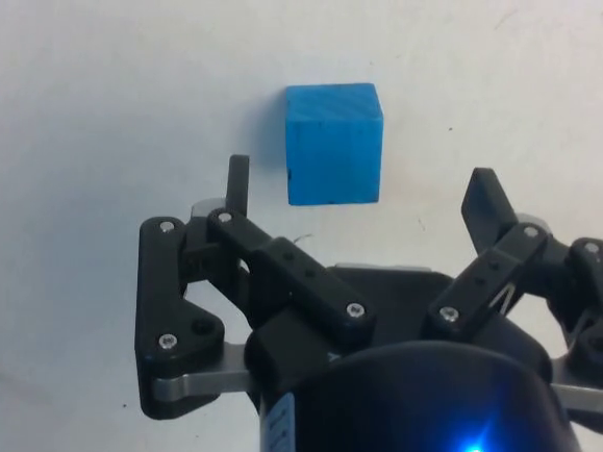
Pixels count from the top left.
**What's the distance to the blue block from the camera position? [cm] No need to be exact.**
32

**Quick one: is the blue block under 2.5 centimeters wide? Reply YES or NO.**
NO

